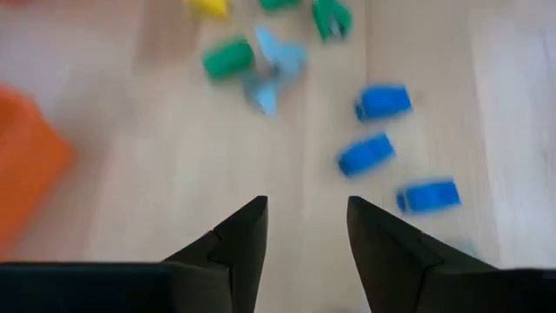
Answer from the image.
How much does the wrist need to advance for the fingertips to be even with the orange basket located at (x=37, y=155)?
2.2 in
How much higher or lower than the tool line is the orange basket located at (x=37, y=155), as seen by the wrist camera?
Up by 0.1 in
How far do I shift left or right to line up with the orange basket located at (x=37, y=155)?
Left by 6.0 in
